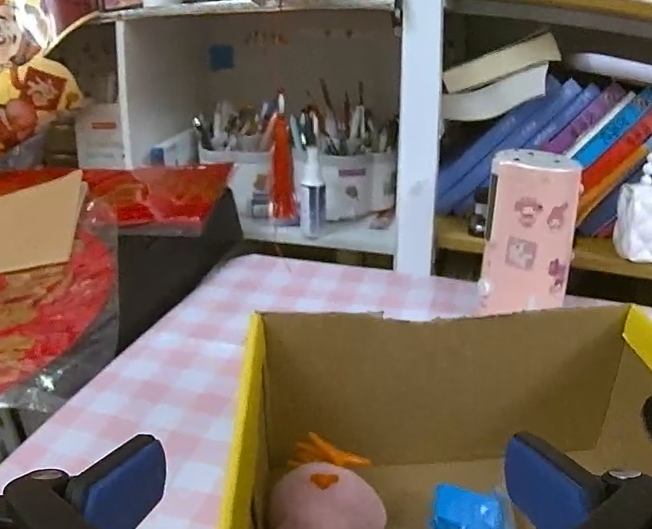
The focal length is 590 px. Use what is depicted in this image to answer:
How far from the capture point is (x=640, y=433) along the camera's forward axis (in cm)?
31.1

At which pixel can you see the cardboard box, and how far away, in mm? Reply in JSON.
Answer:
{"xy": [438, 378], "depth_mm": 342}

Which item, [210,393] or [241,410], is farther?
[210,393]

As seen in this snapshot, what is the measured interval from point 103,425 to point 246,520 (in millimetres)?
238

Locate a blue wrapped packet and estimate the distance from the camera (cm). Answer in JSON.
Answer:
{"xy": [474, 517], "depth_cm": 29.9}

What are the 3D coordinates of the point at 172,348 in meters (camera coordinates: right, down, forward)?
(-0.136, 0.074, 0.512)

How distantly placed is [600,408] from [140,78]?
709mm

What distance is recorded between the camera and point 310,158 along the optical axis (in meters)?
0.73

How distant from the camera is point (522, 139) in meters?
0.66

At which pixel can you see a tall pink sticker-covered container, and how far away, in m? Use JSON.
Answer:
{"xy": [530, 231], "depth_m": 0.493}

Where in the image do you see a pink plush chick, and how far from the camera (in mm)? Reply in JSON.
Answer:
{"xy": [327, 517], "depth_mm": 274}

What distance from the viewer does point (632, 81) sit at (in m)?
0.59

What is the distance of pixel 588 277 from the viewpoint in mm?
644

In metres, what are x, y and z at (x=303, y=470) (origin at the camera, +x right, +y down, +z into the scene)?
(-0.012, 0.107, 0.296)

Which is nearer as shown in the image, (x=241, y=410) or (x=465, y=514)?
(x=241, y=410)

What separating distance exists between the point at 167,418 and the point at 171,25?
0.63m

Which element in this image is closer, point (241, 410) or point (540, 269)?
point (241, 410)

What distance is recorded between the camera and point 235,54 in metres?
0.94

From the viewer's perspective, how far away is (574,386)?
348mm

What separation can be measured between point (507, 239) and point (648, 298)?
0.25m

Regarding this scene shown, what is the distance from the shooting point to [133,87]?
2.522 ft
